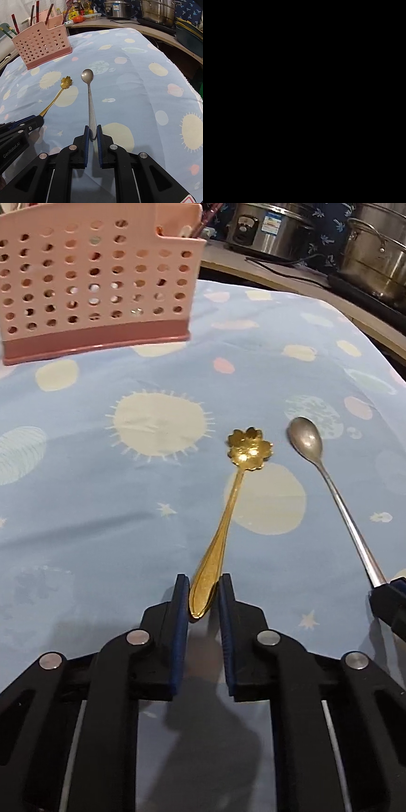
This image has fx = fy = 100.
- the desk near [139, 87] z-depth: 15.7 centimeters
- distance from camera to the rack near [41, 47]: 22.6 centimeters
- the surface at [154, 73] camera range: 17.3 centimeters
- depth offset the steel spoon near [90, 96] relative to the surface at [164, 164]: 8.0 centimeters
